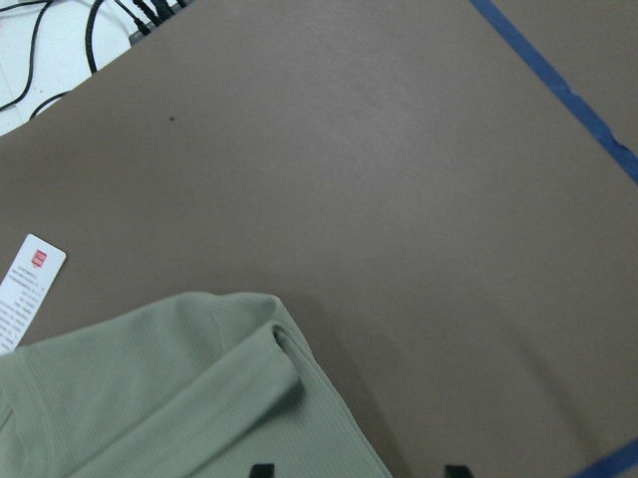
**Question:** How far apart, point to point, are the point at column 234, row 230 and the point at column 134, row 432?
1) 139 millimeters
2) 280 millimeters
3) 561 millimeters
4) 1125 millimeters
**Answer:** 1

**Question:** Distance from the point at column 35, row 209 to the point at column 571, row 186?
1) 747 millimeters
2) 367 millimeters
3) 524 millimeters
**Answer:** 2

**Question:** Work out which of the point at column 571, row 186 and the point at column 35, row 209 is closer to the camera.
1) the point at column 35, row 209
2) the point at column 571, row 186
**Answer:** 2

**Question:** Need depth of the point at column 134, row 432 from the camera.
1) 283 millimeters
2) 501 millimeters
3) 885 millimeters
**Answer:** 1

**Question:** Tell which is farther away: the point at column 234, row 230 or the point at column 592, row 198.
1) the point at column 592, row 198
2) the point at column 234, row 230
**Answer:** 2

**Question:** How far back from the lens is the point at column 47, row 394?
1) 303 millimeters
2) 553 millimeters
3) 1012 millimeters
4) 1850 millimeters
**Answer:** 1

**Question:** Depth estimate for the point at column 500, row 124, please.
1) 155 millimeters
2) 278 millimeters
**Answer:** 2

